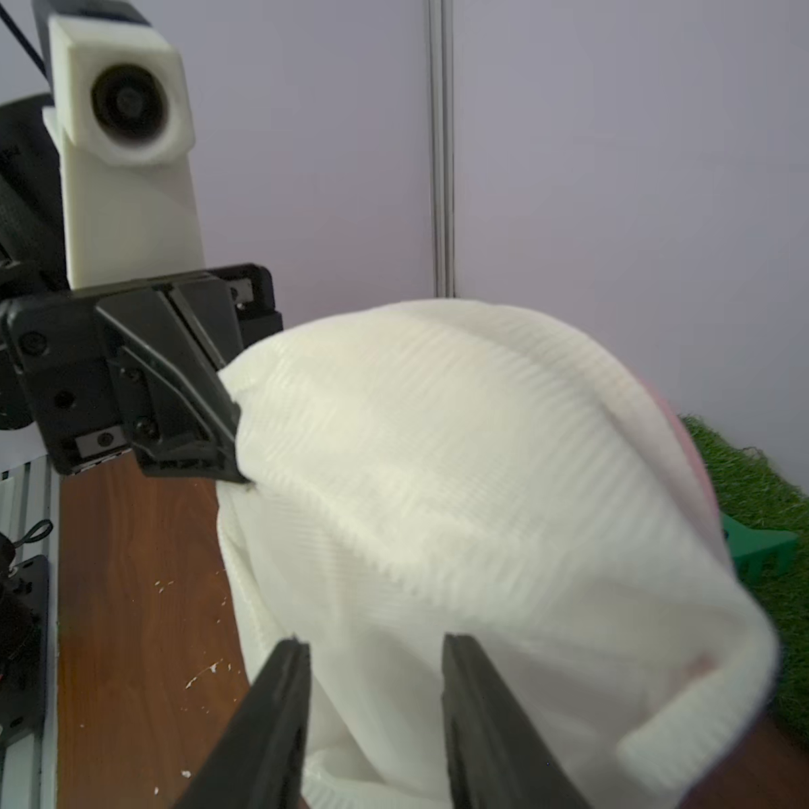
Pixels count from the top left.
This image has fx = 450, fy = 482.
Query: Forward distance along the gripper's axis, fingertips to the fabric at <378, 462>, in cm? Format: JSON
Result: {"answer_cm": 2.5}
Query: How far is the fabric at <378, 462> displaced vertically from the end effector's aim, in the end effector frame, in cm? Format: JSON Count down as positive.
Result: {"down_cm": -3.1}
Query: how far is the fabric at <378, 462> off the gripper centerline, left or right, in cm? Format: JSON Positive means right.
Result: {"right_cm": 0.4}
